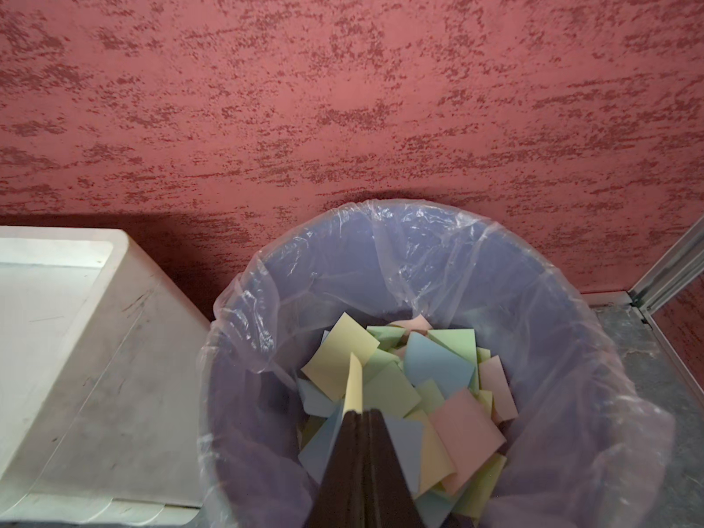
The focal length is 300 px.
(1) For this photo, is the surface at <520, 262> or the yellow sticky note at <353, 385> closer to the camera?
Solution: The yellow sticky note at <353, 385>.
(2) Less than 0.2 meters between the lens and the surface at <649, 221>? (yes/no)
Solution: No.
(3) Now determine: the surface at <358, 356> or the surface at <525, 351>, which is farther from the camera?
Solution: The surface at <358, 356>.
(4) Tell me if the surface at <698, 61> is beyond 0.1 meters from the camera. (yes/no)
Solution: Yes.
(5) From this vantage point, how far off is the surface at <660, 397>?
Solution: 0.391 meters.
